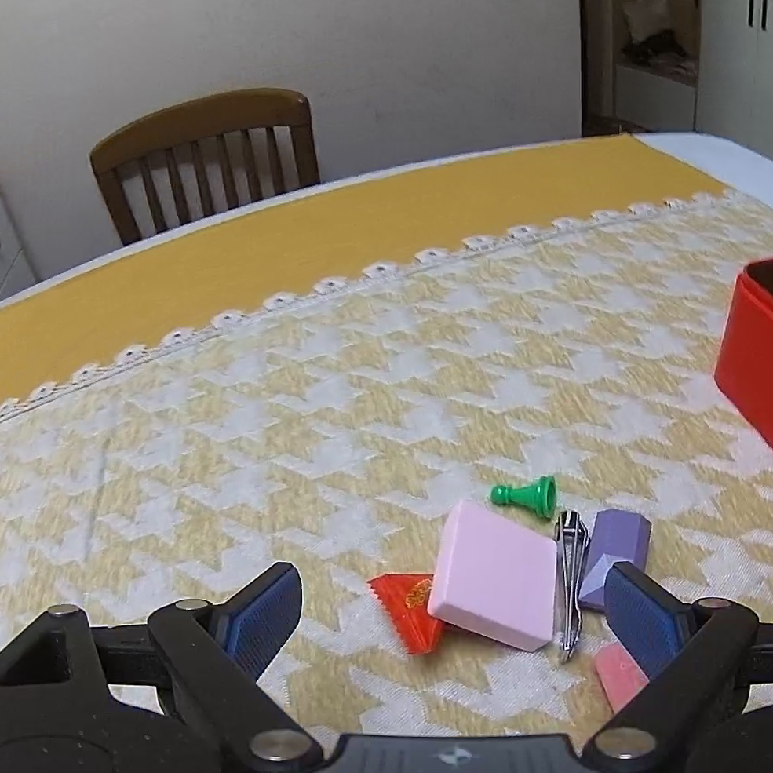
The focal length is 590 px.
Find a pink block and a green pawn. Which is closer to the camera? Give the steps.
Pink block: pixel (496, 585), depth ≈ 18.8 cm
Green pawn: pixel (523, 494), depth ≈ 22.9 cm
Depths: 18.8 < 22.9
Answer: pink block
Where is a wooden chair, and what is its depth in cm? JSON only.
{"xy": [205, 155], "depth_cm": 94.8}
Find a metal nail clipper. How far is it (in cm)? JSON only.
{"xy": [570, 582], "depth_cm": 19.7}
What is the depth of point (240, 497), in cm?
24.9
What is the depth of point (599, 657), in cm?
18.1
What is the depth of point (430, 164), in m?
0.518
